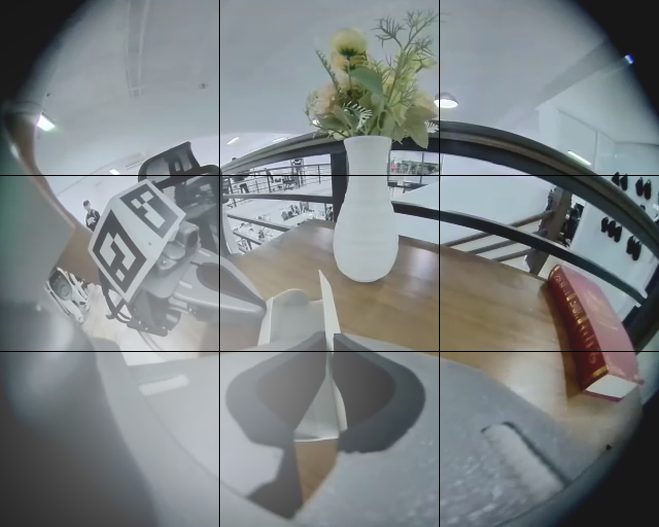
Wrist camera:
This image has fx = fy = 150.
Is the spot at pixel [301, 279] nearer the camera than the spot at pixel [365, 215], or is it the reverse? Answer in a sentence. The spot at pixel [365, 215] is nearer the lens.
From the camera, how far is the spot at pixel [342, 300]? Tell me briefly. 8.7 inches from the camera.
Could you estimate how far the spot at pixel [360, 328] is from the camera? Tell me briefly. 7.0 inches from the camera.
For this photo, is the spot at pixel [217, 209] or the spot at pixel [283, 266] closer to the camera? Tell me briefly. The spot at pixel [283, 266], by the look of it.
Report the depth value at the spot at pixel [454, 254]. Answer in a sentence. It's 11.5 inches away.
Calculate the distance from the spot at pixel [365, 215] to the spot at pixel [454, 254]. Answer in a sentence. I'd say 10.2 inches.
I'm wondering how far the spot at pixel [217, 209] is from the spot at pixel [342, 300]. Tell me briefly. Best guess: 28.7 inches.
